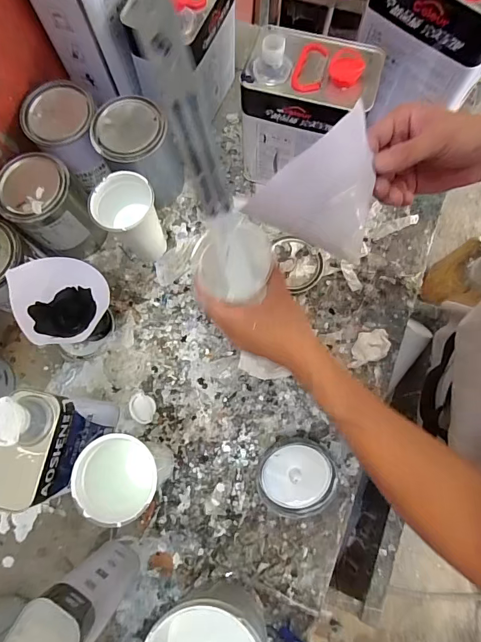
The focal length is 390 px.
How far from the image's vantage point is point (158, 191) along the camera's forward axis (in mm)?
642

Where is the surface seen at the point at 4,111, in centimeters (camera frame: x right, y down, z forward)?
(-32.5, -28.8, 54.2)

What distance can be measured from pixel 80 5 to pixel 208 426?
0.570 meters

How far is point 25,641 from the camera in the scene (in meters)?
0.357

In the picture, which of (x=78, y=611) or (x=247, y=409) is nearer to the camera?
(x=78, y=611)

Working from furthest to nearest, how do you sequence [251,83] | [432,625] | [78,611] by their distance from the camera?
[432,625] > [251,83] > [78,611]

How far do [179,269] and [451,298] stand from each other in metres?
1.002

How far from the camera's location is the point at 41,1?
50.0 cm

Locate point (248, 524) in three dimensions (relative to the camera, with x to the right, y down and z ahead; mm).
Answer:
(11, 272, 526)

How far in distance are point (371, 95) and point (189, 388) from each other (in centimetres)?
47.5

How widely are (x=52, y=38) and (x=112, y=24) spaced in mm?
93

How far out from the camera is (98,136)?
53.9cm

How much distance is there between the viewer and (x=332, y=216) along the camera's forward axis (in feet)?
0.982

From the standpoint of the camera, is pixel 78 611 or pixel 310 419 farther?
pixel 310 419

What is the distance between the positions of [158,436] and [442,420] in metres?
0.381

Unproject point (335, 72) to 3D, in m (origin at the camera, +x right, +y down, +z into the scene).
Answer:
(0.115, -0.300, 0.473)

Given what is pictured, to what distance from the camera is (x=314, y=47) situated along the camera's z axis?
501mm

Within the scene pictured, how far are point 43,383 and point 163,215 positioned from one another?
0.323 metres

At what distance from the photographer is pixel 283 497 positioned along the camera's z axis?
0.523 m

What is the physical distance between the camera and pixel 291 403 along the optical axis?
1.836 ft

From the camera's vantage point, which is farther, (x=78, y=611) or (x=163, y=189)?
(x=163, y=189)

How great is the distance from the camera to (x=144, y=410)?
55.6 centimetres

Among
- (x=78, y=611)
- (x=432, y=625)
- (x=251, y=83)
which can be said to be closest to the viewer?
(x=78, y=611)
